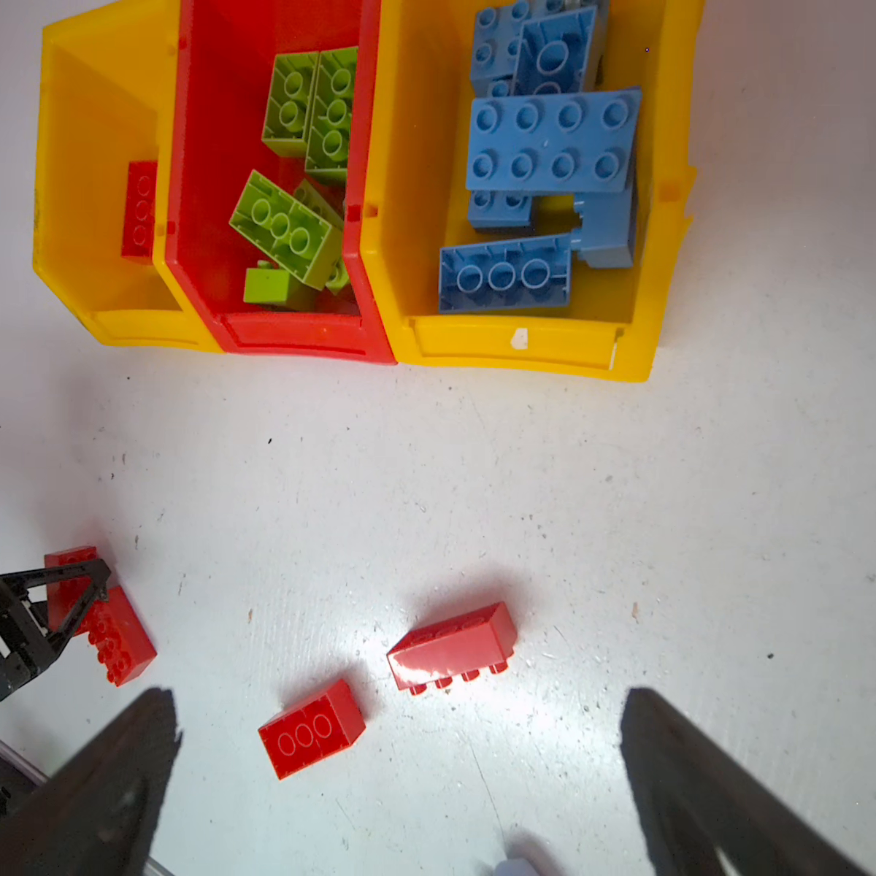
After a horizontal mirror of the image, is the red lego seen at (320, 728) found to the right or left of the stray blue brick seen at (548, 144)?
a. right
b. left

a. right

To separate the red lego seen at (320, 728) from the stray blue brick seen at (548, 144) by inserting the gripper between them, on which side of the stray blue brick seen at (548, 144) does it enter in the image, right or left?
a. right
b. left

b. left

Would the stray blue brick seen at (548, 144) need a longer hook than the red lego seen at (320, 728) to pull it in to the camera?
a. yes
b. no

b. no

Would it be accurate to say the red lego seen at (320, 728) is farther from the camera than the stray blue brick seen at (548, 144)?
a. no
b. yes

b. yes

